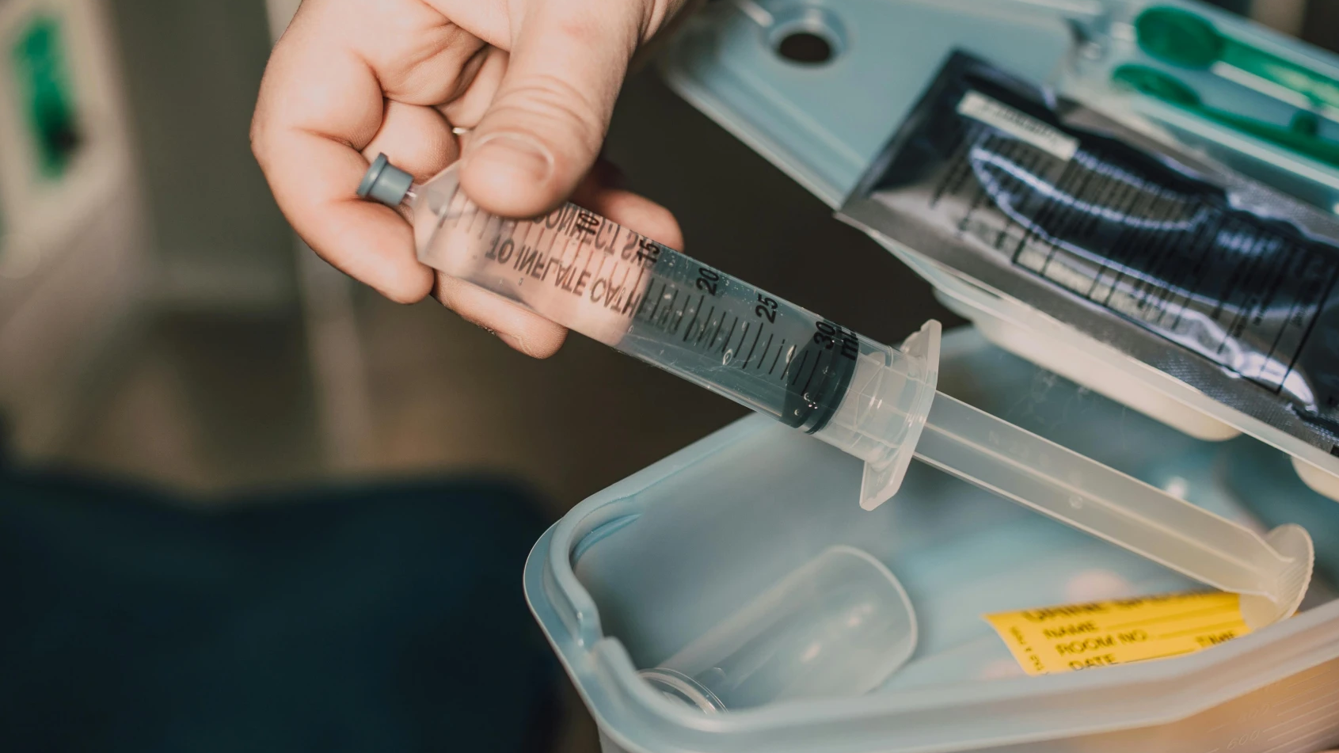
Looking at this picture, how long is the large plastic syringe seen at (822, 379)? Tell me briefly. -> Roughly 20.3 centimetres at its longest.
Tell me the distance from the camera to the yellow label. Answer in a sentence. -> The camera is 35.3 centimetres from the yellow label.
